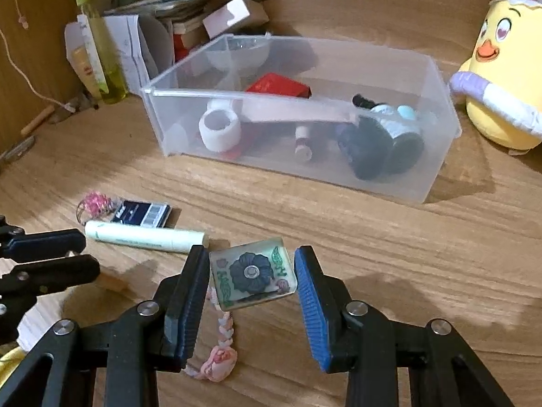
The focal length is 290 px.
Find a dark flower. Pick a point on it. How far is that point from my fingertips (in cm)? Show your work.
Where the fingertips would meet: pixel (251, 262), depth ≈ 12.9 cm
Dark flower: pixel (250, 272), depth ≈ 12.2 cm
Forward = object depth - fingertip depth = 12.2 - 12.9 = -0.7 cm
Right of the fingertips ≈ -0.1 cm
Down from the fingertips ≈ 0.3 cm
Total distance = sqrt(forward^2 + right^2 + down^2) = sqrt((-0.7)^2 + (-0.1)^2 + 0.3^2) = 0.8 cm
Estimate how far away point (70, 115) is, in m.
0.417
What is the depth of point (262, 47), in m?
0.323
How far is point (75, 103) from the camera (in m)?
0.438
